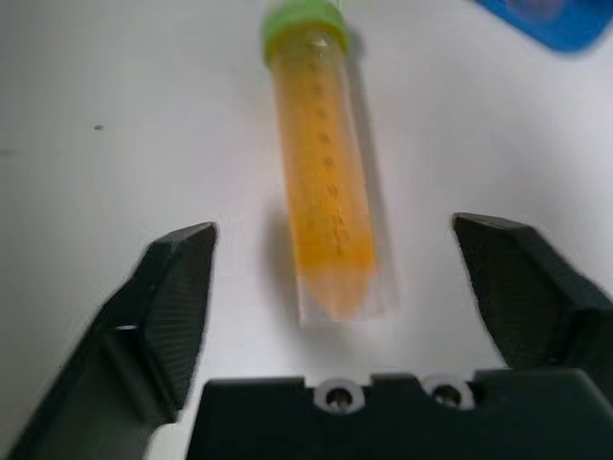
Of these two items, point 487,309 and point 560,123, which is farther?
point 560,123

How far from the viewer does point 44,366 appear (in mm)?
127

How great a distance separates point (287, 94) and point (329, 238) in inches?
2.27

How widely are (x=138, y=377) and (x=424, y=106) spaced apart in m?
0.147

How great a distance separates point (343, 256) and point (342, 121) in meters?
0.051

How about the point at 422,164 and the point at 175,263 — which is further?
the point at 422,164

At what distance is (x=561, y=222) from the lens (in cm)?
14.5

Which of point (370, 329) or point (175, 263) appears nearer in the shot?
point (175, 263)

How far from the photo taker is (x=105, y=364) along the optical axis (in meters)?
0.059

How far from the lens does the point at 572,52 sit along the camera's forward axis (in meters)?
0.167

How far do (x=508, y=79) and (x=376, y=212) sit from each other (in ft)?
0.288

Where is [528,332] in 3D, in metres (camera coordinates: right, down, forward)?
(0.044, 0.020, 0.074)

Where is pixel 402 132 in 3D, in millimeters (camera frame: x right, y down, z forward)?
(41, -40, 156)

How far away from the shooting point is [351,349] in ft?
0.433

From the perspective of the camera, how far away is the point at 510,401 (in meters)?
0.053

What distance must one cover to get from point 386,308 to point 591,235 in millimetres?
85

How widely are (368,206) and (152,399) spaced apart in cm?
10.2

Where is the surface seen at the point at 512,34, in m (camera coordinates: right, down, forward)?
(0.096, -0.090, 0.171)

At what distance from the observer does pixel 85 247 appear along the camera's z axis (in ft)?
0.457

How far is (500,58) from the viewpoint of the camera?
16.8 cm

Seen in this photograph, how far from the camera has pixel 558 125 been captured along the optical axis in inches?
6.23
